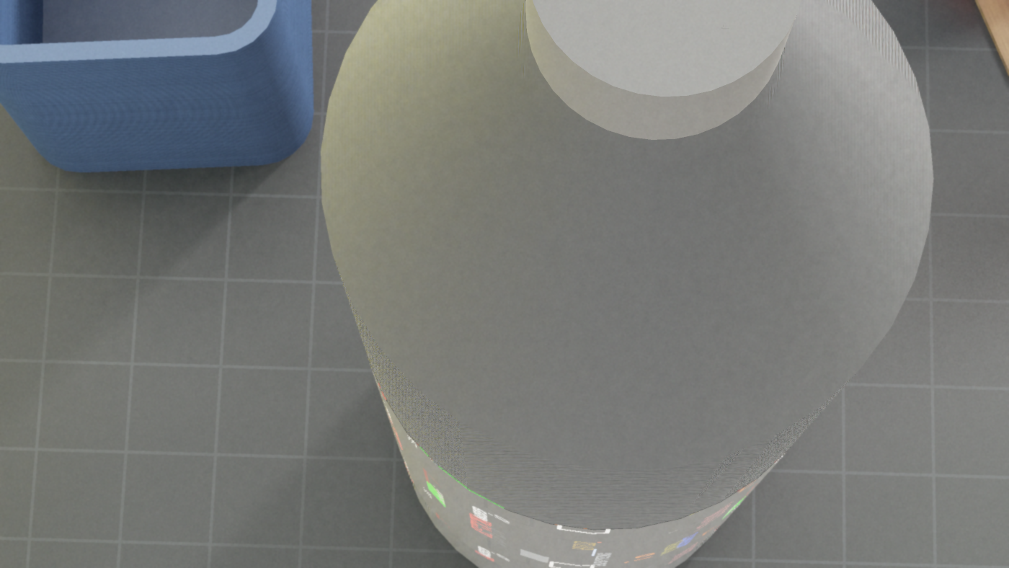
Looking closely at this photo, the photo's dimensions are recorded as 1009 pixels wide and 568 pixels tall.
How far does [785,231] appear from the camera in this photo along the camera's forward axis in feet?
0.873

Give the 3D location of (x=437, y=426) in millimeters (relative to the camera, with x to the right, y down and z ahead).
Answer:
(-10, 22, 321)

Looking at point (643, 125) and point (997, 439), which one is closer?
point (643, 125)

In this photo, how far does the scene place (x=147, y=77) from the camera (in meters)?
0.473

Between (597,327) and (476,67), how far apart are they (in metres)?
0.037

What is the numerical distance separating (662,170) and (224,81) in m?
0.246

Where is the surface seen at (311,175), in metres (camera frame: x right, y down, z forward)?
(-0.050, -0.028, 0.545)

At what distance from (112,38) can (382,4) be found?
0.260 meters

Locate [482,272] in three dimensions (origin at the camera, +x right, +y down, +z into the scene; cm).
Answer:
(-0.3, -0.1, 27.3)

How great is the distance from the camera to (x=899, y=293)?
297mm

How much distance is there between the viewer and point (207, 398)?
1.746 feet

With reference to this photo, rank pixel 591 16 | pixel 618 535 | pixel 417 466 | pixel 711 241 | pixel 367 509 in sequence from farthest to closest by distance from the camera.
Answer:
pixel 367 509, pixel 417 466, pixel 618 535, pixel 711 241, pixel 591 16

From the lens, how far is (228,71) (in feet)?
1.550

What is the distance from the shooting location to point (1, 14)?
0.504 meters

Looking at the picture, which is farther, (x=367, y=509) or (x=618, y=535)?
(x=367, y=509)

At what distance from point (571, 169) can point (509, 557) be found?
0.215 m

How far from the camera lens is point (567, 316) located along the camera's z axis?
27.1 cm

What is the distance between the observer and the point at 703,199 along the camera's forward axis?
0.254 m

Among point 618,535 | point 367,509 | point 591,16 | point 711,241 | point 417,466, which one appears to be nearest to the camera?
point 591,16

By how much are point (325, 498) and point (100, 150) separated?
0.338 feet

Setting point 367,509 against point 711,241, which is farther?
point 367,509

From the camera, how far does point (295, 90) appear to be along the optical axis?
0.513 m

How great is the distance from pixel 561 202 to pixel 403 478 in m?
0.279
